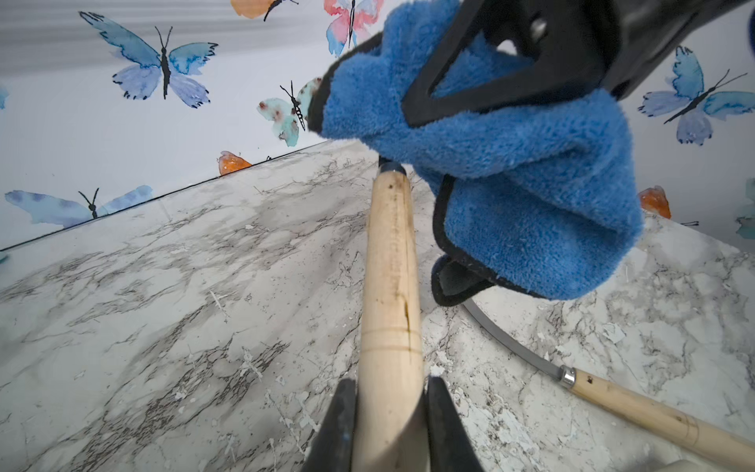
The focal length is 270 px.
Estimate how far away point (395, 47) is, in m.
0.121
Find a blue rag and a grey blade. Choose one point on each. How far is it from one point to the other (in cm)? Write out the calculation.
Blue rag: at (528, 171), depth ≈ 10.3 cm
Grey blade: at (533, 359), depth ≈ 25.7 cm
Gap across the image ≈ 16.1 cm
Depth gap = 25.7 - 10.3 = 15.4 cm
Distance = √(gap across the image² + depth gap²) = √(16.1² + 15.4²) = 22.3 cm
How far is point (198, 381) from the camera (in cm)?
23.2
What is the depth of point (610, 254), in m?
0.116
